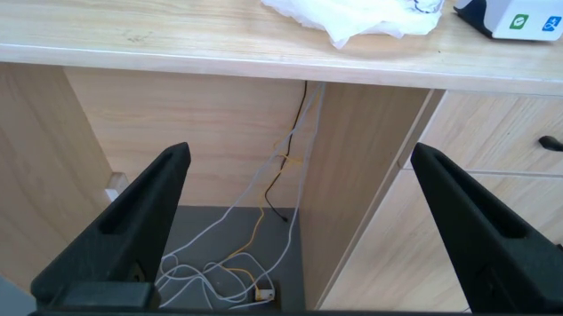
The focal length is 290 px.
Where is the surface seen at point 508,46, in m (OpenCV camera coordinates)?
(0.292, -0.144, 0.382)

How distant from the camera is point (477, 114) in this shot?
1.145 feet

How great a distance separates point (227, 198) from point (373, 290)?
2.297 feet

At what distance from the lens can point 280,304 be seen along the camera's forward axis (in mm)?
1047

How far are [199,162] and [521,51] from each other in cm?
95.7

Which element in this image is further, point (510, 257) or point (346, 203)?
point (346, 203)

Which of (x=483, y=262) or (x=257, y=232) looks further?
(x=257, y=232)

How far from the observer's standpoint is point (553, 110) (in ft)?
1.14

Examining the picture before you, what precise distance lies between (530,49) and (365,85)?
0.24 metres

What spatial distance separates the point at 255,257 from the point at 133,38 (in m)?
0.99

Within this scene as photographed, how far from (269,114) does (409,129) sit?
602mm

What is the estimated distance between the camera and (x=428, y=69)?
31.5cm

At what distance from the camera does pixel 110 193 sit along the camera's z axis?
106.6 cm

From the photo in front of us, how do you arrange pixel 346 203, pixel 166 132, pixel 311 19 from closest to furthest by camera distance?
pixel 311 19, pixel 346 203, pixel 166 132

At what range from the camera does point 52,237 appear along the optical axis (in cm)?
80.1

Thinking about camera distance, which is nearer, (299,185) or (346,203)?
(346,203)

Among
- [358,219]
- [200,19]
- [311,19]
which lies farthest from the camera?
[358,219]

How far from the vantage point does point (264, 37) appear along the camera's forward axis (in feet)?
1.09

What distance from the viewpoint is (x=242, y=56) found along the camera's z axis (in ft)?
0.96

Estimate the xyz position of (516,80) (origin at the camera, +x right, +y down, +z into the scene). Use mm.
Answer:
(255, -84, 321)

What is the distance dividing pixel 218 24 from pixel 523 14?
14.89 inches

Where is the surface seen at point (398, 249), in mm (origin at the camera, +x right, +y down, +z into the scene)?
(235, 187, 594)

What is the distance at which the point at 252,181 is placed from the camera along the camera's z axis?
1.17 m
